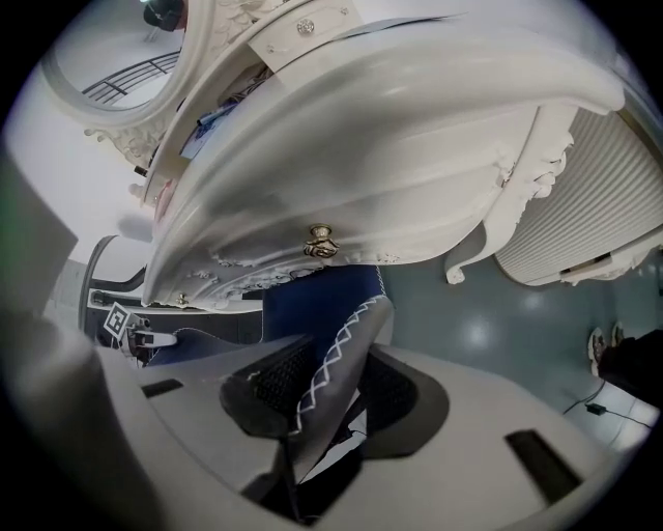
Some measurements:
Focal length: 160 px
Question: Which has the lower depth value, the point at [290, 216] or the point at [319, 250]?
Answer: The point at [290, 216]

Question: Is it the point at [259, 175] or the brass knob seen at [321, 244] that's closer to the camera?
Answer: The point at [259, 175]

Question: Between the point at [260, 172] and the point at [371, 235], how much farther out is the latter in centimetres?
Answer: Around 7.2 centimetres

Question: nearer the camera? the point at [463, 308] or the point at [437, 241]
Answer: The point at [437, 241]

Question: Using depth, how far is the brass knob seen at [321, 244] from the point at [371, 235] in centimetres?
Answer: Around 4.8 centimetres

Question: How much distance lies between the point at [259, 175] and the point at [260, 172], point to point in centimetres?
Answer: Around 0.2 centimetres

